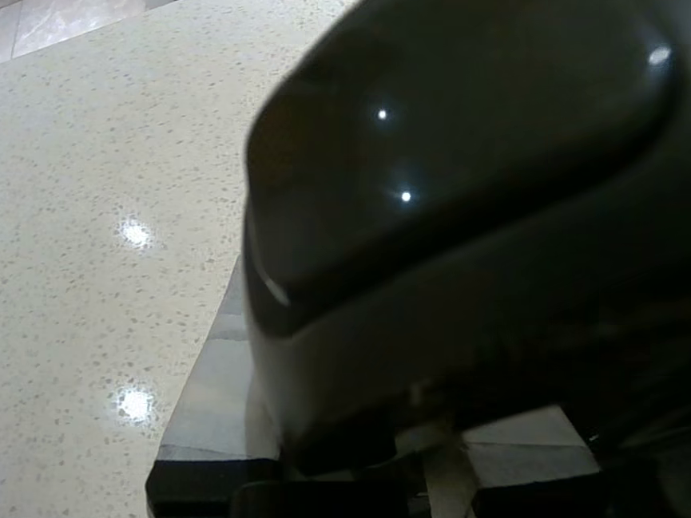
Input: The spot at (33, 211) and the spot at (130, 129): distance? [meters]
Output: 0.099 meters
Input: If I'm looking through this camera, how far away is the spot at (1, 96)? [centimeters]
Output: 45.6 centimeters
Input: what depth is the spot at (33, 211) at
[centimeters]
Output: 38.3 centimeters
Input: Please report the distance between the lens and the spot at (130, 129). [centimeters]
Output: 39.7 centimeters
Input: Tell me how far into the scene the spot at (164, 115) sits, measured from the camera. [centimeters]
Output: 39.6 centimeters
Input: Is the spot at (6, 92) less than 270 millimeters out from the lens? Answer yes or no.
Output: no
